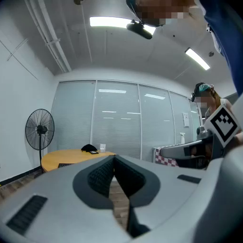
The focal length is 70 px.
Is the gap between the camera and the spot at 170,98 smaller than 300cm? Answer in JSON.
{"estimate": true}
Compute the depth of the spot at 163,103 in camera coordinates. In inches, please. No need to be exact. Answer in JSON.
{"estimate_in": 77}
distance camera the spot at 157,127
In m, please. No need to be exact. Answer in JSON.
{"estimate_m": 1.74}
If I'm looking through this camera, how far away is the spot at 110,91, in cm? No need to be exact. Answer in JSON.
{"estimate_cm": 164}
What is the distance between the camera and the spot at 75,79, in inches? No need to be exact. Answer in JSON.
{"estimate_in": 58}
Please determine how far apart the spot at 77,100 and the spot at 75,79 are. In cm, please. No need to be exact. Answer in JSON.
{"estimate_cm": 63}
